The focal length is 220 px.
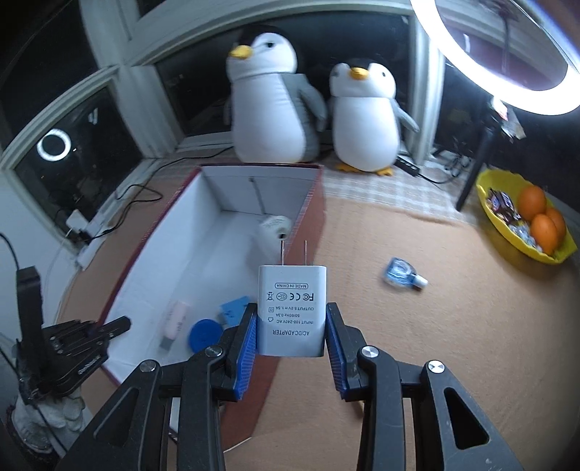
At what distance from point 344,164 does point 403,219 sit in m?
0.163

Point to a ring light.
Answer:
(508,54)

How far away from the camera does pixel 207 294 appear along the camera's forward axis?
0.963 ft

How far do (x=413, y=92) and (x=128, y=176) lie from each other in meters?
0.773

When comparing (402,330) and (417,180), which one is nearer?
(402,330)

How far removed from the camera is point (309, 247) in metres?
0.258

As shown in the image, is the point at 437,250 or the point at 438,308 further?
the point at 437,250

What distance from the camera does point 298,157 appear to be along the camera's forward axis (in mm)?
398

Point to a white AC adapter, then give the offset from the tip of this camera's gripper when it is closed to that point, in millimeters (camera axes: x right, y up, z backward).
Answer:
(292, 308), offset (-1, 10, 26)

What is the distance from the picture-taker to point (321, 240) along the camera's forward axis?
0.317 metres

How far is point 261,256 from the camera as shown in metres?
0.316

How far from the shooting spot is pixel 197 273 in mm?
316

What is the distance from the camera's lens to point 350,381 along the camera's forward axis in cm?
6.5

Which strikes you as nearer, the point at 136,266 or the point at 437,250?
the point at 136,266

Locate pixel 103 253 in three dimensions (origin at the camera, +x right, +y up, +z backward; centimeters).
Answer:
(-44.9, -0.4, -39.4)

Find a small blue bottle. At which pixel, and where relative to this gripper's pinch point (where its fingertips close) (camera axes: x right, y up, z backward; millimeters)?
[401,274], offset (136, 9, -125)

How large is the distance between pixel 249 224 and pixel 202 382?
1.017 feet

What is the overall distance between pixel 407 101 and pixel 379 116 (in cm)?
12.4

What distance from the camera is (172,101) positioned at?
0.492m

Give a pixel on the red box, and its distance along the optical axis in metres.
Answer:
(312, 203), 0.233 metres

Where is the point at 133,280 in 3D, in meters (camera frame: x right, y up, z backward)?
(-0.196, -0.036, -0.227)
